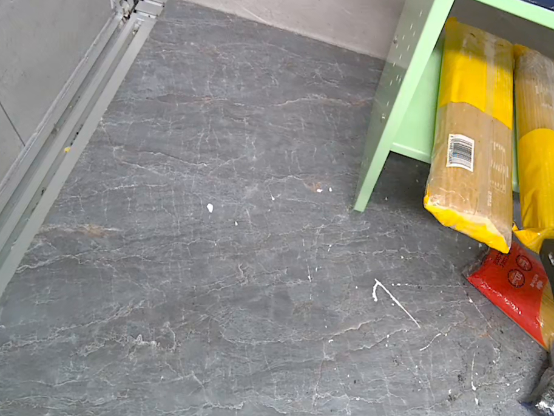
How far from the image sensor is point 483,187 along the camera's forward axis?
32.9 cm

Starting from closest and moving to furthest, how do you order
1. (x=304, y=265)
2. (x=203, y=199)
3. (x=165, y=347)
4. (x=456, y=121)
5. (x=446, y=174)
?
(x=446, y=174), (x=456, y=121), (x=165, y=347), (x=304, y=265), (x=203, y=199)

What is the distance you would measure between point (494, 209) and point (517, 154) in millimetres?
101

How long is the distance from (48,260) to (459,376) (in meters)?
0.425

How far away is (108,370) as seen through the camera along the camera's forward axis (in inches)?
15.05

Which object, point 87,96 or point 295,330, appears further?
point 87,96

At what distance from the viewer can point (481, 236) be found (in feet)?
1.079

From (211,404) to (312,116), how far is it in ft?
1.192

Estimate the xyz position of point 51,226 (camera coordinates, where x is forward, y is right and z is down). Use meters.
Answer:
(0.453, -0.218, 0.020)

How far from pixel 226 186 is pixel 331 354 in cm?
21.8

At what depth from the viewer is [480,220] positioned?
1.045ft

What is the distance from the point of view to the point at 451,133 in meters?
0.359

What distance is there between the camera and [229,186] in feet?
1.633

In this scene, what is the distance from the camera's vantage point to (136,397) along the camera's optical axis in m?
0.371

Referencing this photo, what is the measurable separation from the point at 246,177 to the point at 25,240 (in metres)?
0.225

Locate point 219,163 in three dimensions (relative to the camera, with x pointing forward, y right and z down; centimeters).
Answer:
(51.4, -6.4, -4.8)

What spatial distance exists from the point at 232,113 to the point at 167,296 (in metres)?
0.245

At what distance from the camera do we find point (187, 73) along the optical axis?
1.936ft

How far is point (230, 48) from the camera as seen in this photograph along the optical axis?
0.626 m

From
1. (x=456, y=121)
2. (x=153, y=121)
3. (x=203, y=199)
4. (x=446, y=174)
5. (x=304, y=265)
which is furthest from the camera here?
(x=153, y=121)

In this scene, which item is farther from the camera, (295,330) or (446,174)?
(295,330)

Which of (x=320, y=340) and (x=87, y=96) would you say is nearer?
(x=320, y=340)

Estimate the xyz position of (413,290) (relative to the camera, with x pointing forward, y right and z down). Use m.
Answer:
(0.443, 0.158, 0.088)
